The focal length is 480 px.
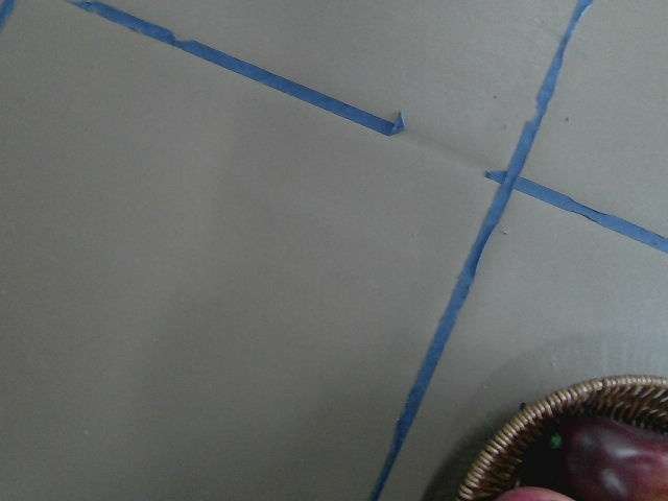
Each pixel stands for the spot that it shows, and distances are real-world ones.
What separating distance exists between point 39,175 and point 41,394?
15.8 centimetres

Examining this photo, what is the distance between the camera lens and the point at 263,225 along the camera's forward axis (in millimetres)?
350

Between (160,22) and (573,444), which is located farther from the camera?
(160,22)

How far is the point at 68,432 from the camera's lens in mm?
345

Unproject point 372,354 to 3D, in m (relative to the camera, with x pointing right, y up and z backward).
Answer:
(0.026, -0.075, -0.345)

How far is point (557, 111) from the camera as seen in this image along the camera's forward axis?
352mm

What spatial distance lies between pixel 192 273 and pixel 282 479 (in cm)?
15.9

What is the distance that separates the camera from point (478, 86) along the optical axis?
353 millimetres

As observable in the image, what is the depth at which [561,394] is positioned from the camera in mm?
296

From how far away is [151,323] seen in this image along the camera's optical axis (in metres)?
0.348

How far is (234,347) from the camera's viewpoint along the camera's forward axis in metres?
0.347

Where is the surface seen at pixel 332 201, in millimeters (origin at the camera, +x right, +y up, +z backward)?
(-2, 34, -351)

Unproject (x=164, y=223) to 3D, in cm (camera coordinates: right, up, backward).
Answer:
(-12.4, 1.8, -35.1)

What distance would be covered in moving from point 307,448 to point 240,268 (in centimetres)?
13.6

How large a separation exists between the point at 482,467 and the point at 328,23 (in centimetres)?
32.2

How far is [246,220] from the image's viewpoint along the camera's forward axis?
351mm

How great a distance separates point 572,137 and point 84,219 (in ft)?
1.184

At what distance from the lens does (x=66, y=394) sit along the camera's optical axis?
0.346m

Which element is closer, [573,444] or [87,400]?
[573,444]

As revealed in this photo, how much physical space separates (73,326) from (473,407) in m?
0.292
